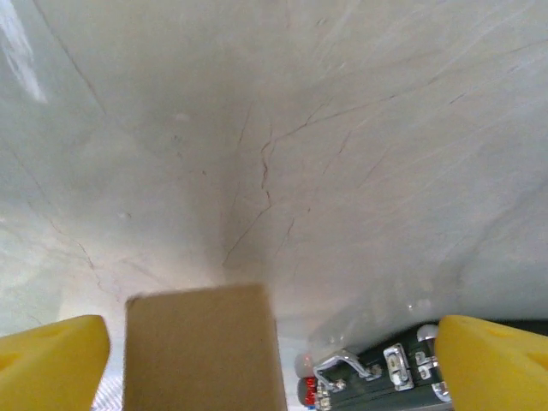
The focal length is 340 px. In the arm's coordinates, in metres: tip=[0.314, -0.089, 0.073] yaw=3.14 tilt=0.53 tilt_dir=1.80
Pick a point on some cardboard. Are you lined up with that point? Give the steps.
Cardboard: at (202, 346)
Going straight down, the gripper lands at: (272, 333)
Gap right in the image ≈ -0.019 m
Gap up in the image ≈ -0.001 m
Image right, in the arm's axes = (cos(yaw), sin(yaw)) = (cos(3.14), sin(3.14)) = (-1.000, 0.002)
Image up, in the arm's axes = (-sin(yaw), cos(yaw)) = (-0.002, -1.000)
Move = gap right × image right + gap up × image up = -0.019 × (-1.000, 0.002) + (-0.001) × (-0.002, -1.000) = (0.019, 0.001) m
New position = tip + move = (0.314, -0.089) + (0.019, 0.001) = (0.333, -0.088) m
Distance to move = √(0.019² + 0.001²) = 0.019 m
Lined up (within 0.02 m)? 0.019 < 0.02, so yes
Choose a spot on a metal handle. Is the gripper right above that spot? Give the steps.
Metal handle: at (343, 355)
Going straight down, the gripper lands at: (272, 333)
Gap right in the image ≈ 0.087 m
Gap up in the image ≈ -0.311 m
Image right, in the arm's axes = (cos(yaw), sin(yaw)) = (cos(3.14), sin(3.14)) = (-1.000, 0.002)
Image up, in the arm's axes = (-sin(yaw), cos(yaw)) = (-0.002, -1.000)
Move = gap right × image right + gap up × image up = 0.087 × (-1.000, 0.002) + (-0.311) × (-0.002, -1.000) = (-0.086, 0.311) m
New position = tip + move = (0.314, -0.089) + (-0.086, 0.311) = (0.228, 0.222) m
Distance to move = √((-0.086)² + 0.311²) = 0.323 m
Lined up (within 0.02 m)? 0.323 ≥ 0.02, so no
